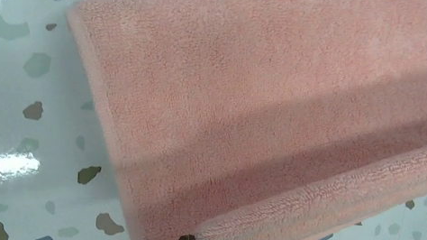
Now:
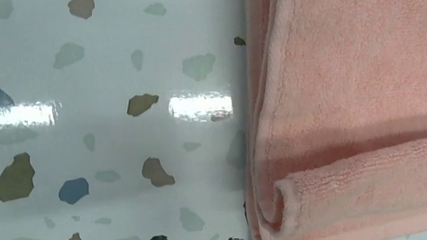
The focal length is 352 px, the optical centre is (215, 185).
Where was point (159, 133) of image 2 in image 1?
[106, 194]
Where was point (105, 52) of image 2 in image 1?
[55, 141]
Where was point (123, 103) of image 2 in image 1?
[74, 175]
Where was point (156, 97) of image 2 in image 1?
[99, 168]
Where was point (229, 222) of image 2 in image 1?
out of view
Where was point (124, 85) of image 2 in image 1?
[73, 162]
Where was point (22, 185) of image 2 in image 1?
out of view
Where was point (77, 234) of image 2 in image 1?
out of view
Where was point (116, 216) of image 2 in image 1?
out of view
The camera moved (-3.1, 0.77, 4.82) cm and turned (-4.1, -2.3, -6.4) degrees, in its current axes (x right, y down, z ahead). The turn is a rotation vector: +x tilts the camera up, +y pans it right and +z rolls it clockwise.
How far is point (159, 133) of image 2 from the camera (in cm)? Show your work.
Match in image 1: (106, 194)
Lens distortion: small
Corrected for the turn = (106, 194) rotated by (4.1, 2.3, 6.4) degrees = (122, 158)
Disparity in x = 122 - 159 = -37 px
Pixels from centre = 122 - 215 = -93 px
Depth = (focal length * move right - pixels from centre * move ahead) / disparity = (352 * (-3.1) - (-93) * 4.82) / (-37) = (-1091.2 - (-448.26)) / (-37) = -642.94 / (-37) = 17.4 cm
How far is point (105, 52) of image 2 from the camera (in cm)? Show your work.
Match in image 1: (55, 141)
Lens distortion: small
Corrected for the turn = (55, 141) rotated by (4.1, 2.3, 6.4) degrees = (77, 99)
Disparity in y = 99 - 52 = 47 px
Pixels from centre = 99 - 185 = -86 px
Depth = (focal length * move down - pixels from centre * move ahead) / disparity = (352 * 0.77 - (-86) * 4.82) / 47 = (271.04 - (-414.52)) / 47 = 685.56 / 47 = 14.6 cm
